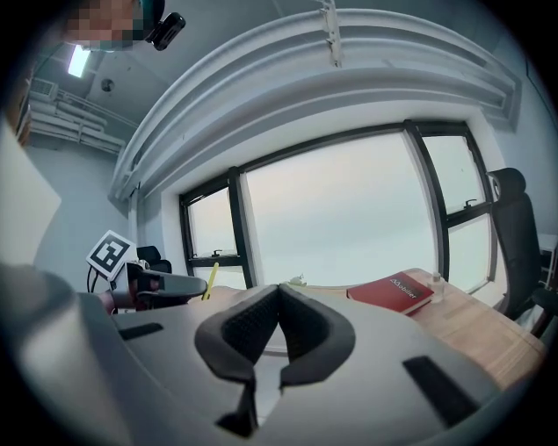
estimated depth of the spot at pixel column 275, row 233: 45in
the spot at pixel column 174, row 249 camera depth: 52in
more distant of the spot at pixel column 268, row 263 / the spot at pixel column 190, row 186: the spot at pixel column 190, row 186
